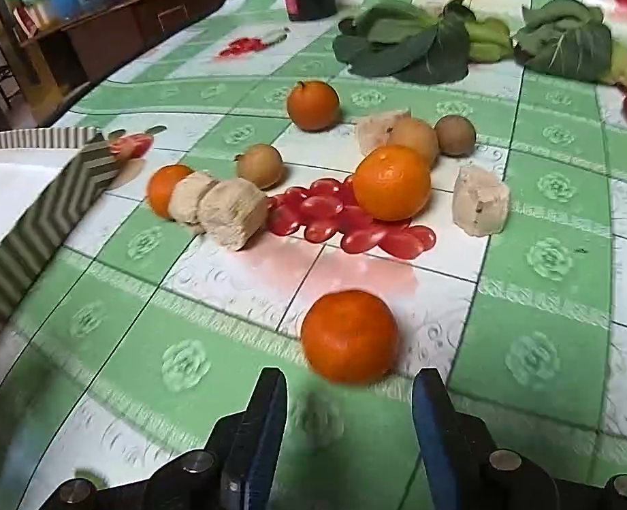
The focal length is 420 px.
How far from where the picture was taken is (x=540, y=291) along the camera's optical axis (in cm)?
15.1

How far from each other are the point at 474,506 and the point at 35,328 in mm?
224

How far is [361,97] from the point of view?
27.3 centimetres

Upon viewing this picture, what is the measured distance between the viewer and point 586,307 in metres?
0.141

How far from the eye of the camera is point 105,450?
0.140m

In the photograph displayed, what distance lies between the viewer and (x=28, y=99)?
6.187 ft

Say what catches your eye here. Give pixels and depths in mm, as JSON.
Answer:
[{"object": "round orange tangerine", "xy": [350, 334], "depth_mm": 128}]

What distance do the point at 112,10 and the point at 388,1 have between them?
54.01 inches

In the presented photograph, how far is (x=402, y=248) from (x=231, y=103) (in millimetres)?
200

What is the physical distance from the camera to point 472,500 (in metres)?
0.064

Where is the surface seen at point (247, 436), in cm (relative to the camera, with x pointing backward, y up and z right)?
(-8.7, -4.0, -1.5)

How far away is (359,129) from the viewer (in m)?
0.224

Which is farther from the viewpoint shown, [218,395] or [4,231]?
[4,231]

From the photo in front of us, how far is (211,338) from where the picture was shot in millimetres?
168

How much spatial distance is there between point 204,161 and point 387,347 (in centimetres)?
18.1

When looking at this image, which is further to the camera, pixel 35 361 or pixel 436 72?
pixel 436 72

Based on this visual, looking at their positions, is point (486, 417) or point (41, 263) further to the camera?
point (41, 263)

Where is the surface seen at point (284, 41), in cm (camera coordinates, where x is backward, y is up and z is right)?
(-38.6, 21.6, -3.2)
